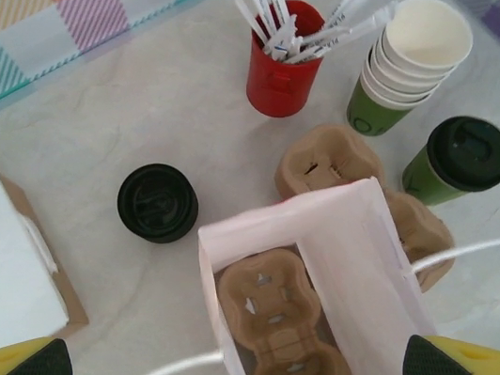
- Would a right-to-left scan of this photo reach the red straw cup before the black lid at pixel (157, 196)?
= yes
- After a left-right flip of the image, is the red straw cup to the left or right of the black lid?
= left
